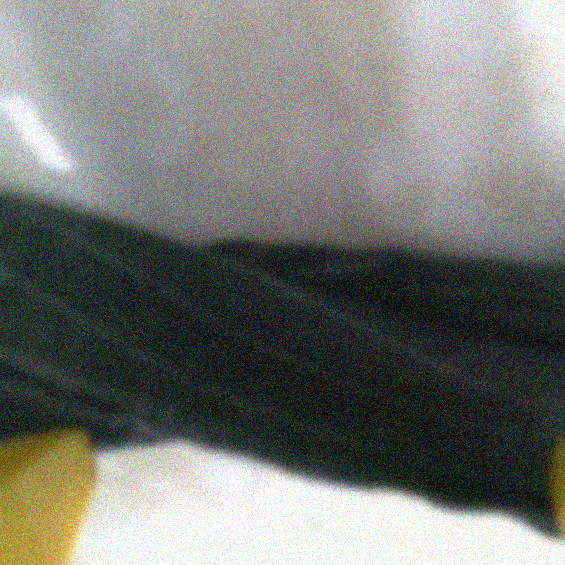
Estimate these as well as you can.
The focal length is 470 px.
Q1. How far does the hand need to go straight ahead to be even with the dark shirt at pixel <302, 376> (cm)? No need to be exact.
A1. roughly 1 cm

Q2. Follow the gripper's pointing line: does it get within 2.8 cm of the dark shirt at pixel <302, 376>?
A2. yep

